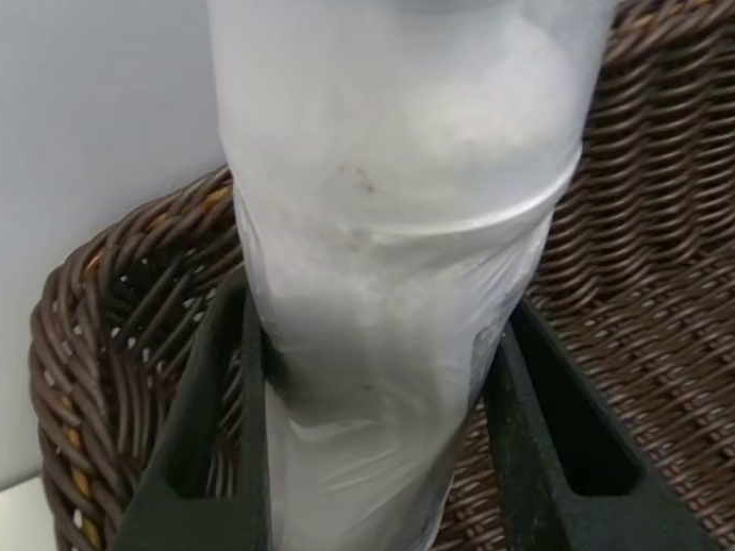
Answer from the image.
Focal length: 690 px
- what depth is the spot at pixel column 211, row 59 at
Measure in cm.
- 16 centimeters.
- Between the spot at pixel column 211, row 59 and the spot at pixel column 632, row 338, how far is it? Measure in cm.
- 17 centimeters.
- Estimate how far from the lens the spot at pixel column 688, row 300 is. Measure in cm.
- 25 centimeters.
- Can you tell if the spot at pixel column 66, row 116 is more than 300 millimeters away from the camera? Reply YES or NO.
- NO.
